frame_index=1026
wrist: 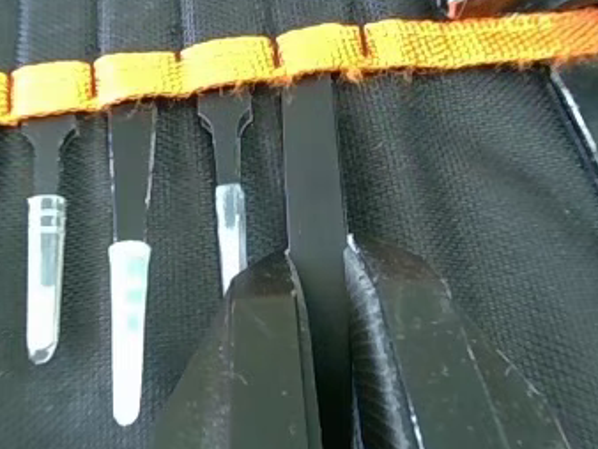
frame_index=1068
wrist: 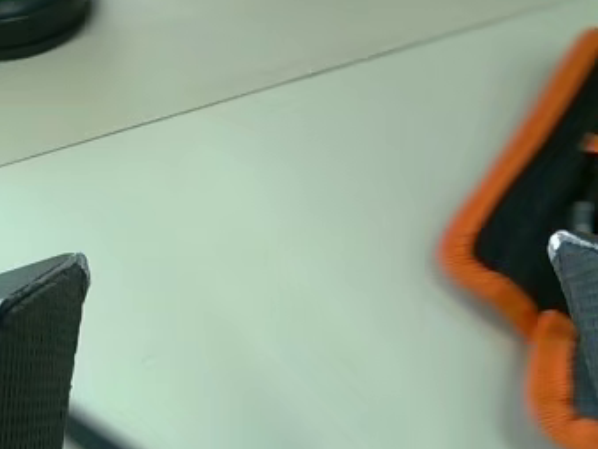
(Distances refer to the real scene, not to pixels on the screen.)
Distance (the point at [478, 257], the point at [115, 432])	0.128 m.
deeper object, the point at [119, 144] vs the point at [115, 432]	The point at [119, 144].
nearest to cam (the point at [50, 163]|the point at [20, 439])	The point at [20, 439].
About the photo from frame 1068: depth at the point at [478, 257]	0.237 m.
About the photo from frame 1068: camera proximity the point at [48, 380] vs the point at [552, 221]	The point at [48, 380].
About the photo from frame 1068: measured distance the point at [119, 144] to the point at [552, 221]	0.162 m.
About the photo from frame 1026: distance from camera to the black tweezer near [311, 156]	0.110 m.
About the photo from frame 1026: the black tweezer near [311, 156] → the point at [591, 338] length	0.052 m.
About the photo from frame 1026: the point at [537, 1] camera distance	0.125 m.
